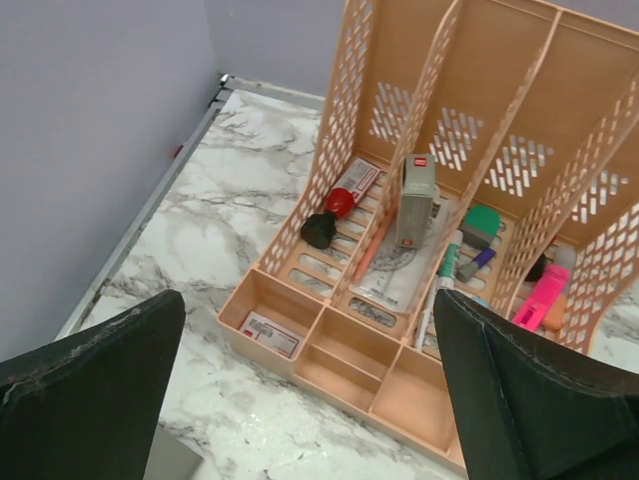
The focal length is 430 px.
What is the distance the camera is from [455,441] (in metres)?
0.41

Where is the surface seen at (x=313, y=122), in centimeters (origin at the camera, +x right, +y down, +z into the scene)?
(-0.9, -17.7, 65.5)

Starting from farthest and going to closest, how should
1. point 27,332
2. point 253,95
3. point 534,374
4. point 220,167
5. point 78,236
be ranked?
point 253,95, point 220,167, point 78,236, point 27,332, point 534,374

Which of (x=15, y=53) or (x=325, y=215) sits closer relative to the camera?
(x=15, y=53)

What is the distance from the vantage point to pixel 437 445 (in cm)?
40.7

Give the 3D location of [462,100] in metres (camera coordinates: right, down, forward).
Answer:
(0.155, -0.150, 0.462)

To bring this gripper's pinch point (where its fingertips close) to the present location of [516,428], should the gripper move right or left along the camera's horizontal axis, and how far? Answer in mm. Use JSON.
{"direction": "right", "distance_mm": 43}

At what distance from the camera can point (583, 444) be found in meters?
0.06

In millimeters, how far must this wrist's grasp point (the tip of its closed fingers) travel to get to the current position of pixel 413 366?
303

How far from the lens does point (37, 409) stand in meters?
0.07

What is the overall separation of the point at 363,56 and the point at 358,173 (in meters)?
0.16

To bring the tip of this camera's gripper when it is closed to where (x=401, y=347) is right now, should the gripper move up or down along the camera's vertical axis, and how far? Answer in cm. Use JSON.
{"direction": "down", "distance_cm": 7.8}

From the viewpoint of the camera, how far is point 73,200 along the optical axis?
1.557ft

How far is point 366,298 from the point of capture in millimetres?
502

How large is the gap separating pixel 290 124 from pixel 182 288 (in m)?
0.29

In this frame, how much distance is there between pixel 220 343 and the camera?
478 millimetres

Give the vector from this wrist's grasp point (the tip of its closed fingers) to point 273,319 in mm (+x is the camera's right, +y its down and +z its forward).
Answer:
(-48, 68, 332)

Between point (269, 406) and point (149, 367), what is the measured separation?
13.89 inches

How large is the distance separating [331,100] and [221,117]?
277mm

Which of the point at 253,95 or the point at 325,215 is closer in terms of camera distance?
the point at 325,215

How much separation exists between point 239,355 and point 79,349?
1.294 ft

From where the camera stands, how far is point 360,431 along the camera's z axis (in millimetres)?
435

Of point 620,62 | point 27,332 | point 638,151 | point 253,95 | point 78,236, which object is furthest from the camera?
point 253,95

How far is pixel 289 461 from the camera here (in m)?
0.42

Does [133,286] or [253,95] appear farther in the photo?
[253,95]

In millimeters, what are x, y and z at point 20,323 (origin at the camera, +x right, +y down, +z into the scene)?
(-309, 86, 451)

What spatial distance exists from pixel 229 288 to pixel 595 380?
469mm
